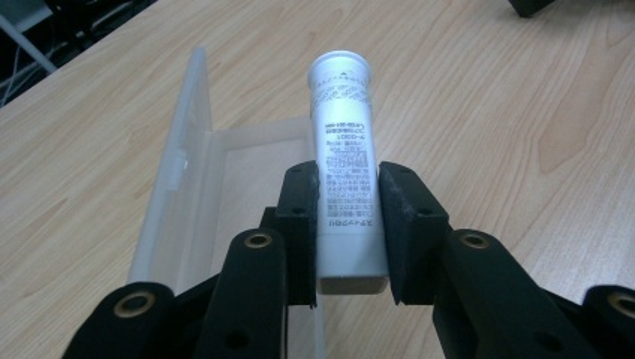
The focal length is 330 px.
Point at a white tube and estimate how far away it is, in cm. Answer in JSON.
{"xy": [351, 249], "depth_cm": 9.0}
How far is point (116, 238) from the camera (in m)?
0.226
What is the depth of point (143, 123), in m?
0.288
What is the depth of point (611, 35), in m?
0.235
